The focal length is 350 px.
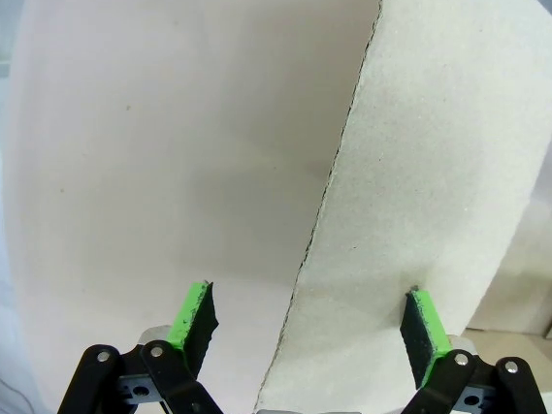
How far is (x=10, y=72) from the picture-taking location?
228 millimetres

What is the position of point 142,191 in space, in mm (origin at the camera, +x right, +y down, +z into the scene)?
(-106, -12, 264)

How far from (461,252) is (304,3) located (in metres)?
0.19

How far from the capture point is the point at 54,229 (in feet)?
0.92

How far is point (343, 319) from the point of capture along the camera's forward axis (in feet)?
0.47

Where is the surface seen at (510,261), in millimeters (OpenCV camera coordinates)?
(220, 51, 276)

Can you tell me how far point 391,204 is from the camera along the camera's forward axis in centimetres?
12.5

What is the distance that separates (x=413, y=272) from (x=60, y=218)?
0.29 meters

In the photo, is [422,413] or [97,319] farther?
[97,319]

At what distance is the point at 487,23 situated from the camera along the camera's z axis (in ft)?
0.34

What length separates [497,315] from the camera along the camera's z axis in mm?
299

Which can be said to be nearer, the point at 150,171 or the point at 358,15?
the point at 358,15

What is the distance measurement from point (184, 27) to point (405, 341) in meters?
0.23

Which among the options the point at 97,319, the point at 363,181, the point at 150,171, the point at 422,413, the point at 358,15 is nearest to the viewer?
the point at 422,413

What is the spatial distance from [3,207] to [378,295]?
340 mm

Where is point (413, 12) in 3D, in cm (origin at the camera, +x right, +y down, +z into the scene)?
(4.6, -6.6, 10.0)

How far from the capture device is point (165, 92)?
0.24 meters

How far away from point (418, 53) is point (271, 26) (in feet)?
0.47

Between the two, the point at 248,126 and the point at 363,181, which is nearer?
the point at 363,181

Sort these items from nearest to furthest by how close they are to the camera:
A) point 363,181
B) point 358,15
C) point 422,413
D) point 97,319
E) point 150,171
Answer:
point 422,413 → point 363,181 → point 358,15 → point 150,171 → point 97,319

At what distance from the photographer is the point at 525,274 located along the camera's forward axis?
0.28 m

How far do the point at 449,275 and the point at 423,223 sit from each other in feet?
0.12

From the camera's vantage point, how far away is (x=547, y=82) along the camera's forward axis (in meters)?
0.12
